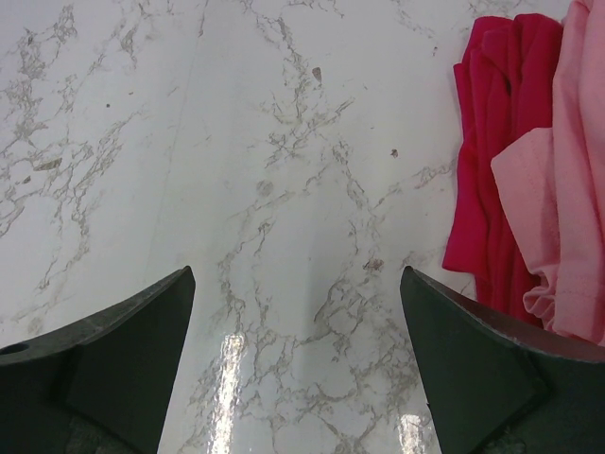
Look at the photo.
Q: Which way should the wrist camera pan, left or right, to bring the crimson t-shirt @ x=480, y=180 to the middle of the image?
A: right
Q: Is it true that the part of the pink t-shirt @ x=567, y=189 is anywhere but the left half of the image?
A: yes
